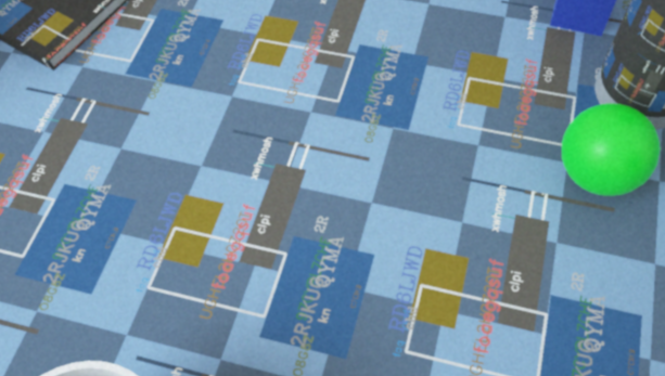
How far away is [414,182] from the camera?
1.388 feet

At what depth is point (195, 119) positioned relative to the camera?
1.512 ft

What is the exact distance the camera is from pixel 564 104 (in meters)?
0.44

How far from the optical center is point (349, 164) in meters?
0.43

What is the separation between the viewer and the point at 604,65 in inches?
16.78

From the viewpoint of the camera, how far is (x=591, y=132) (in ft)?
1.22

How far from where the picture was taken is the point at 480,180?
16.53 inches

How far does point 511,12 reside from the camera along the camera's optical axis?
486 millimetres

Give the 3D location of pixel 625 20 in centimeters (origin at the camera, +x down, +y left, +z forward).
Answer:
(-10.3, -17.9, 38.7)

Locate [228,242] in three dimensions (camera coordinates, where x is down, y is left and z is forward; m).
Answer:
(0.034, 0.065, 0.414)

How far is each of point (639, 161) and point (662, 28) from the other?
76 mm

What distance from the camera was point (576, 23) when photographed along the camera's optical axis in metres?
0.47

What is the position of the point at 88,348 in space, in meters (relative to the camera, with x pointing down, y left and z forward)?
(0.093, 0.142, 0.389)
